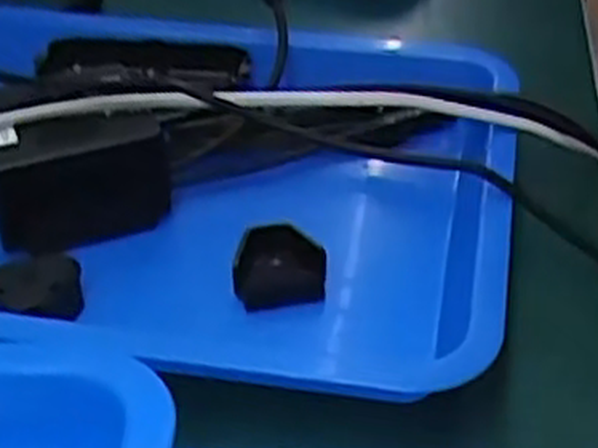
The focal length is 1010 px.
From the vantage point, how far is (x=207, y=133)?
0.509m

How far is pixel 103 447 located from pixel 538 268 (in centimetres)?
22.2

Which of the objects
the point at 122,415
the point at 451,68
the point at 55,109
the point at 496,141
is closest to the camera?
the point at 122,415

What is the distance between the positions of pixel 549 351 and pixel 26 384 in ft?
0.859

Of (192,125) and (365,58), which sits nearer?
(192,125)

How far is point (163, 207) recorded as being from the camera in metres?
0.468

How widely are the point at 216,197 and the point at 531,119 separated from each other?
0.154m

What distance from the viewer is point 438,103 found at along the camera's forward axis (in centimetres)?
46.5

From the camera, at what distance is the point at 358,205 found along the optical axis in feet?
1.682

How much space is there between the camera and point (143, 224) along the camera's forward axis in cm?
46.0

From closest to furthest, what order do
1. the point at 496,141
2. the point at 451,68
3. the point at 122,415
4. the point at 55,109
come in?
the point at 122,415 → the point at 55,109 → the point at 496,141 → the point at 451,68

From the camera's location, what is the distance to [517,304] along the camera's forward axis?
1.512ft

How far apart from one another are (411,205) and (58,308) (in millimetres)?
208

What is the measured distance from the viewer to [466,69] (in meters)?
0.539

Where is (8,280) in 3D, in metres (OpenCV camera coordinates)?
(-0.115, 0.023, 0.403)

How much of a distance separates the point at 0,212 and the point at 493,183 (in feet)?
0.694

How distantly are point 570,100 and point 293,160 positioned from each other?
199 mm

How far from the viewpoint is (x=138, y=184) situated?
1.471 feet

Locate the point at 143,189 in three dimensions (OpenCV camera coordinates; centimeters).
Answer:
(-6.9, -1.5, 45.1)

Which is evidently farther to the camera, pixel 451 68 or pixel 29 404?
pixel 451 68

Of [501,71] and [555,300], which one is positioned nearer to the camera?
[555,300]

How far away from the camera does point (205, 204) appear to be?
0.486 m

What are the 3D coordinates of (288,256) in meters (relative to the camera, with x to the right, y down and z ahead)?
(-0.004, 0.014, 0.439)
